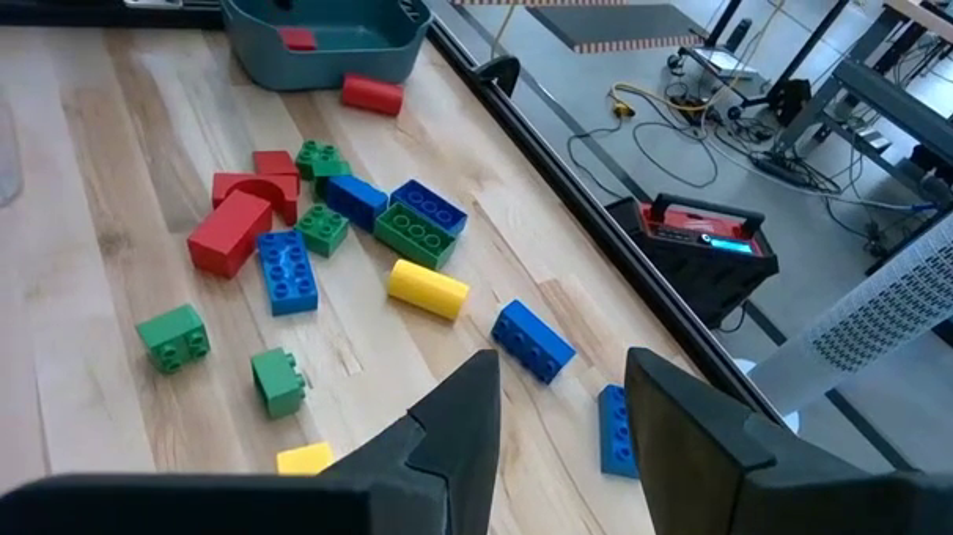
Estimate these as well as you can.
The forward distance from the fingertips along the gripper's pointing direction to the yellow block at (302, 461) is 13.7 cm.
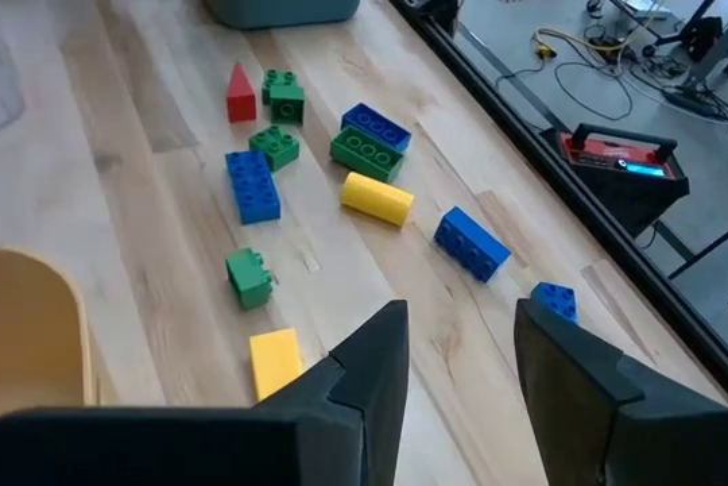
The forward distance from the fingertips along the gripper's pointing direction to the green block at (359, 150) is 32.9 cm.
